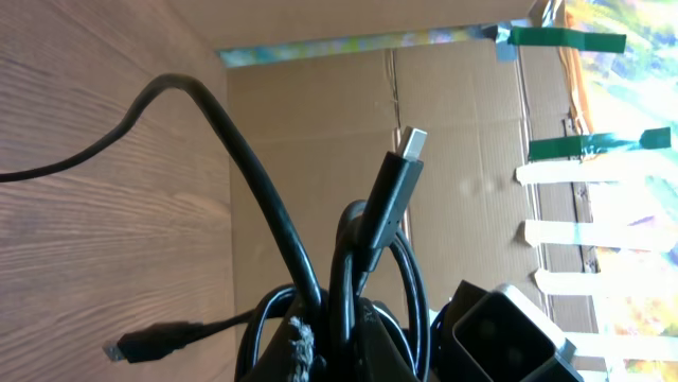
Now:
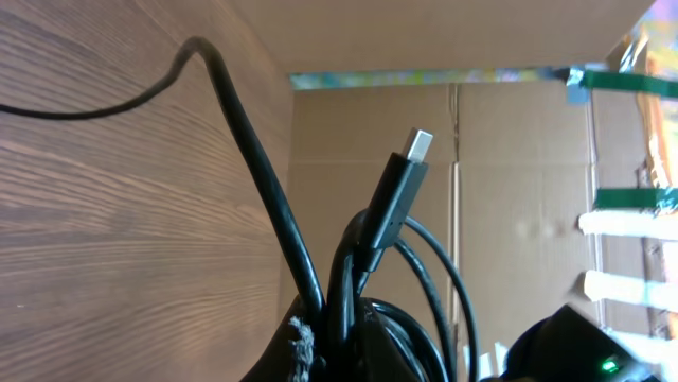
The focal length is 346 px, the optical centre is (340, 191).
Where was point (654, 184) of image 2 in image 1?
[578, 131]
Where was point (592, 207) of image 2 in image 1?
[527, 159]
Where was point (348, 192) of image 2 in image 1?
[293, 169]
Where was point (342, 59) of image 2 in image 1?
[272, 30]
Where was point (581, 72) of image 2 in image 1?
[507, 29]
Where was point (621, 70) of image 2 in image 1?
[543, 25]
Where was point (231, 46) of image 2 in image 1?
[142, 20]
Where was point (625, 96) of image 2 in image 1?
[549, 50]
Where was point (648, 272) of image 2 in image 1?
[578, 213]
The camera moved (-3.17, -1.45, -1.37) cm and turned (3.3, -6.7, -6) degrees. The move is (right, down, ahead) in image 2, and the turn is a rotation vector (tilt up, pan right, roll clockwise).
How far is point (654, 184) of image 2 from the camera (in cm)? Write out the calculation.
Same point in image 1: (578, 131)
Lens distortion: small
Without the rotation = (578, 131) rotated by (-3.3, 6.7, 6) degrees = (646, 176)
Shift in x = 646 - 654 = -8 px, too small to triangulate
Depth ≈ 74.5 cm
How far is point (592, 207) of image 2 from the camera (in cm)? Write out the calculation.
Same point in image 1: (527, 159)
Lens distortion: small
Without the rotation = (527, 159) rotated by (-3.3, 6.7, 6) degrees = (584, 201)
Shift in x = 584 - 592 = -8 px, too small to triangulate
Depth ≈ 76.6 cm
